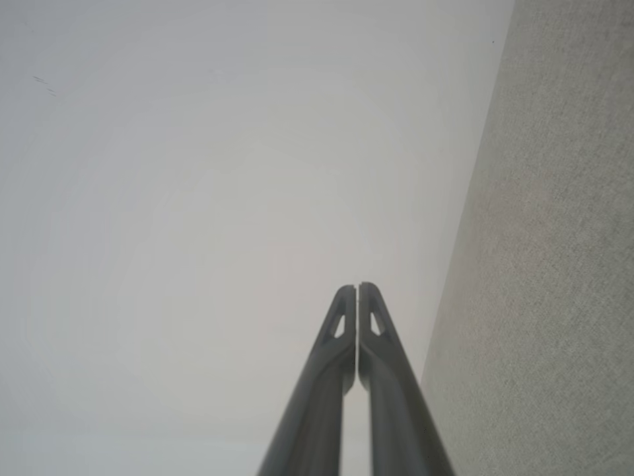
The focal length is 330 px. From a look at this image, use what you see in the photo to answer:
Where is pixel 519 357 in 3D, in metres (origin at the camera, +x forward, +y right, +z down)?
(0.230, 0.152, 0.090)

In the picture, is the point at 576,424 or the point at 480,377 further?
the point at 480,377

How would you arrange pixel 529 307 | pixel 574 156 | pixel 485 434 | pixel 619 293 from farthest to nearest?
pixel 485 434, pixel 529 307, pixel 574 156, pixel 619 293

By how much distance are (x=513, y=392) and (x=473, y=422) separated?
0.320 ft

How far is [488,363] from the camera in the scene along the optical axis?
28.1 cm

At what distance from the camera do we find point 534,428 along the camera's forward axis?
8.21 inches

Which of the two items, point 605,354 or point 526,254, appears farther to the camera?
point 526,254

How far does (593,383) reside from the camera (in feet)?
0.520

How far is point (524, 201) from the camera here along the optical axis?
0.235 metres

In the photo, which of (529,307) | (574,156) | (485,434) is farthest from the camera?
(485,434)

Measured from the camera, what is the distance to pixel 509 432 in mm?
241

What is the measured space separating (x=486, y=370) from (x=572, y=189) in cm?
18.4

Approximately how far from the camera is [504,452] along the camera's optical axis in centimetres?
24.7

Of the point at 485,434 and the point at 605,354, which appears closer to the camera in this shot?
the point at 605,354

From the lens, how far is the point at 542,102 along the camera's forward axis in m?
0.219

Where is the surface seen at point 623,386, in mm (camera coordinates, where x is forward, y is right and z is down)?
(140, 149, 73)

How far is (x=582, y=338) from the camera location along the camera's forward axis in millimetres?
167

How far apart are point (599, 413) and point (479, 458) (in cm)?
18.1

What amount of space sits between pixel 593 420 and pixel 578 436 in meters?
0.018

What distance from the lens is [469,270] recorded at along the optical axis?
34.4 centimetres

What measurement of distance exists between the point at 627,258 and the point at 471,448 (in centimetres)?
26.6

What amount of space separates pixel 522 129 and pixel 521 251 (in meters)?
0.099

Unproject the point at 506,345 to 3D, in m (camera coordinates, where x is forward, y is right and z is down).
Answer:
(0.250, 0.154, 0.088)
